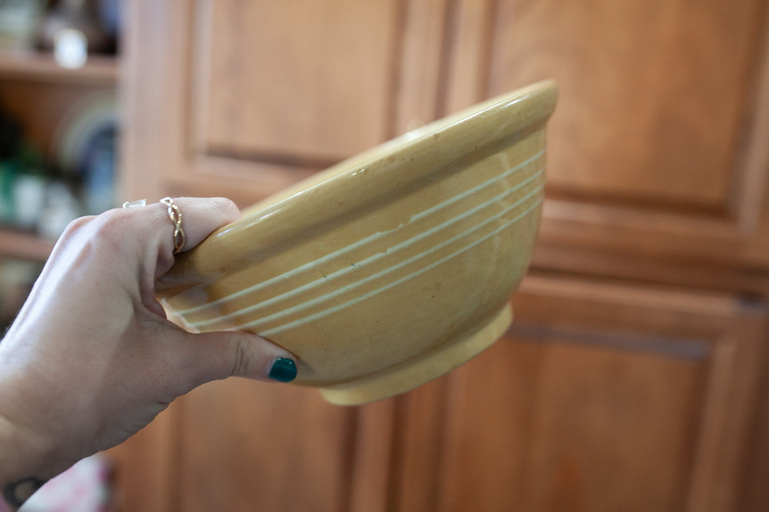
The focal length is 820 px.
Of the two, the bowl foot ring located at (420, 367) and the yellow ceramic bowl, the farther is the bowl foot ring.
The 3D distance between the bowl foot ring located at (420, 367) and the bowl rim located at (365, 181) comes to 4 inches.
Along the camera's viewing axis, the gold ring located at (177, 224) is 14 inches out.
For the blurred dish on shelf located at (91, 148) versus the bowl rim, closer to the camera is the bowl rim.
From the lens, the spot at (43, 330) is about 13 inches away.
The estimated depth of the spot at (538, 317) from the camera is 28 inches.
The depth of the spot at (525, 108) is 14 inches.
